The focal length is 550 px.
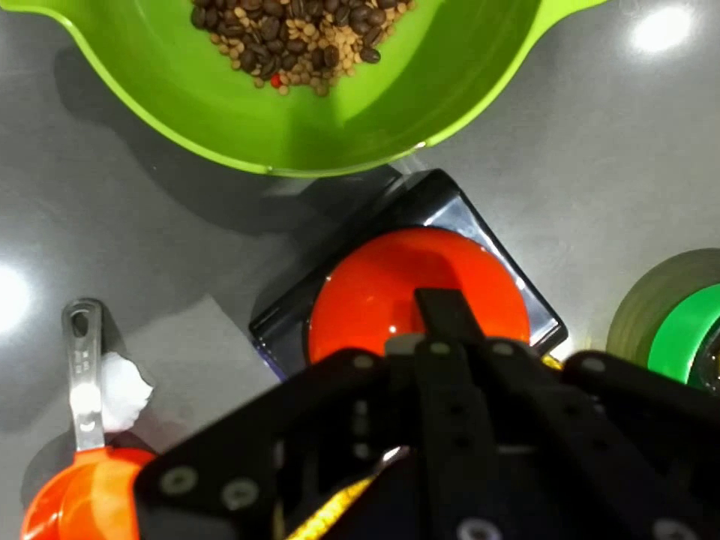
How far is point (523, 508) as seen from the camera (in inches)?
3.13

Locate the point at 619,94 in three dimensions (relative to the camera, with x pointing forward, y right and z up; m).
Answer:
(0.309, 0.143, 0.097)

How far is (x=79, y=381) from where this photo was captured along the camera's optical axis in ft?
0.925

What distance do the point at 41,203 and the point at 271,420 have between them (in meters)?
0.245

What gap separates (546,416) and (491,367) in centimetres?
2.6

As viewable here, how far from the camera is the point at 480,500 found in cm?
7.4

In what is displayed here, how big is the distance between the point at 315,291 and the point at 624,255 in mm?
197

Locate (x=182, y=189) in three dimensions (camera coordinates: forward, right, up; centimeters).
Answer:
(29.0, -9.4, 4.3)

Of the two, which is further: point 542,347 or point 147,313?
point 147,313

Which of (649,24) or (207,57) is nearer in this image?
(207,57)

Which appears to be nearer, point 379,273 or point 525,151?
point 379,273

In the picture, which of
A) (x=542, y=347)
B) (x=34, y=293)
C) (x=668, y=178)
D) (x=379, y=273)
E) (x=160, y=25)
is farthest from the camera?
(x=668, y=178)

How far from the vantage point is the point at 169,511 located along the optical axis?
0.078 m

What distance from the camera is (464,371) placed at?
118mm

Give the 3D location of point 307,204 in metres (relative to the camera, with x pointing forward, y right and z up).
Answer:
(0.298, -0.029, 0.036)

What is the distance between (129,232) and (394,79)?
16.0cm

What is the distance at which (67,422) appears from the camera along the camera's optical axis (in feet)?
0.984

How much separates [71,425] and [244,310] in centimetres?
11.5

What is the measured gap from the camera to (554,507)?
8.5cm

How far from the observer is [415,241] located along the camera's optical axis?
211 millimetres

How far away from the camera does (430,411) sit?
0.318ft

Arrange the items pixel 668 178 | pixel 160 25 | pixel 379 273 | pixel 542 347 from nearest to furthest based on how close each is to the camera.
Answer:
pixel 379 273, pixel 542 347, pixel 160 25, pixel 668 178

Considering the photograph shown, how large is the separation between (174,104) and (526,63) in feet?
0.615
